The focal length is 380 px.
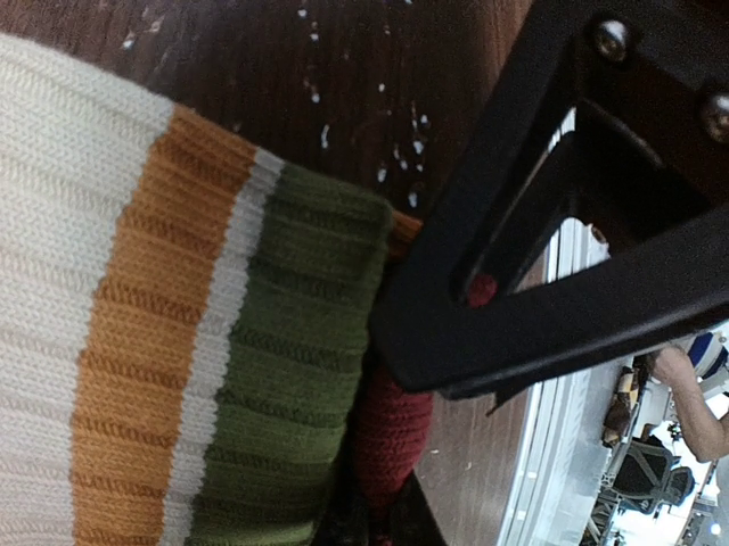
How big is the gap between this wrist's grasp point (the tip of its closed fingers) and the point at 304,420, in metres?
0.040

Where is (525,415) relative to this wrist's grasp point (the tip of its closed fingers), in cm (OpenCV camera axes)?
(8.0, 1.7, 9.3)

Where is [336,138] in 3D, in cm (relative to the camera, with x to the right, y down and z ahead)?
(-0.8, -3.2, 8.0)

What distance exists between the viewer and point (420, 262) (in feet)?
0.198

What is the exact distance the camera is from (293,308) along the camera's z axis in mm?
67

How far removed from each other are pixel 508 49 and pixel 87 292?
166 millimetres

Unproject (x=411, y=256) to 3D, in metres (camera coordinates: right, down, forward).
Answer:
(0.006, -0.005, 0.061)

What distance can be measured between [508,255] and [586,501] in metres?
0.597

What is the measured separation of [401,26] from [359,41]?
0.019 m

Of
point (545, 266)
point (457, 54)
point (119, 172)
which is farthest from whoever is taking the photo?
point (545, 266)

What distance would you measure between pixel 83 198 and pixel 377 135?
66 millimetres

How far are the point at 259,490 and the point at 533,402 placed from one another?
17.1 centimetres

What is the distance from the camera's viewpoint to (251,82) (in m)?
0.063

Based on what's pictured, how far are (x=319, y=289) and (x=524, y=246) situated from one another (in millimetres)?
52

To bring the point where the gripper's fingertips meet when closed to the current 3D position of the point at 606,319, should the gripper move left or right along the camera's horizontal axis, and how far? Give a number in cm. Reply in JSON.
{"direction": "right", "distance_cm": 2.9}

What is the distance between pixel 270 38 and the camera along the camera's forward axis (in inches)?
2.53

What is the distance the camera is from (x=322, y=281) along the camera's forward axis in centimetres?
6.9

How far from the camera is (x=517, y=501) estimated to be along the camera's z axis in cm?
20.6

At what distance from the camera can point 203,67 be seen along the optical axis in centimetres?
5.6

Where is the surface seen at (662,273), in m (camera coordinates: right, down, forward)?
(0.037, -0.001, 0.040)

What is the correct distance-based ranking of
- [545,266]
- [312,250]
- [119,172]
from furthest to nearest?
[545,266] > [312,250] > [119,172]

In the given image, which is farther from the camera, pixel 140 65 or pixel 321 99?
pixel 321 99

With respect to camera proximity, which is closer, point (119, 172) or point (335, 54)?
point (119, 172)

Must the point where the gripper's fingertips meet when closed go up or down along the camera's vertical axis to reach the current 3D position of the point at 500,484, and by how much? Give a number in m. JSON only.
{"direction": "down", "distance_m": 0.053}

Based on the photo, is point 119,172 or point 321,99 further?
point 321,99

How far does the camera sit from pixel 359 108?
83 mm

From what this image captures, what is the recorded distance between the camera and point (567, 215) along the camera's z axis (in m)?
0.097
